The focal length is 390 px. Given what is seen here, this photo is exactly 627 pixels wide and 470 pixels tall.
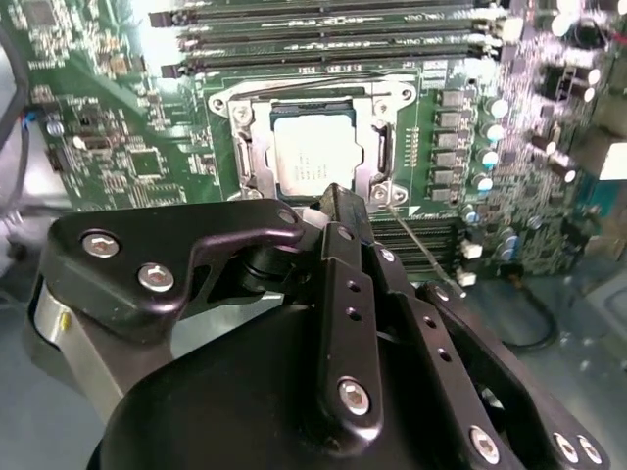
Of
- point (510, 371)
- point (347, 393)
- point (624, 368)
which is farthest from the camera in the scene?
point (624, 368)

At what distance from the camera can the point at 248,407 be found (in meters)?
0.063

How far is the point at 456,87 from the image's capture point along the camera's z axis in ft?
0.632

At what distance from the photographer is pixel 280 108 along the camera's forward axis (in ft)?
0.641

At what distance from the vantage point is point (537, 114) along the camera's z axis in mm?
200

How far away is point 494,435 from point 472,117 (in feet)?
0.557

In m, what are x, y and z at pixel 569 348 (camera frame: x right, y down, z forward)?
(0.135, 0.061, 0.202)

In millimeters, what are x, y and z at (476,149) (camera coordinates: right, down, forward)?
(89, -45, 209)

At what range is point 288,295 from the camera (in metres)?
0.117

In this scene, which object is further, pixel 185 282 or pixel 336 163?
pixel 336 163

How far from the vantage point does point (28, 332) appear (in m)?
0.082

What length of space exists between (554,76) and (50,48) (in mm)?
244

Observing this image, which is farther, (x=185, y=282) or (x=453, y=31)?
(x=453, y=31)

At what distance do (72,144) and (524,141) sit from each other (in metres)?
0.244

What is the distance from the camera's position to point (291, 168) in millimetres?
207

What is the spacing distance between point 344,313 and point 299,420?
0.081 ft

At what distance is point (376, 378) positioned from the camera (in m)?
0.070
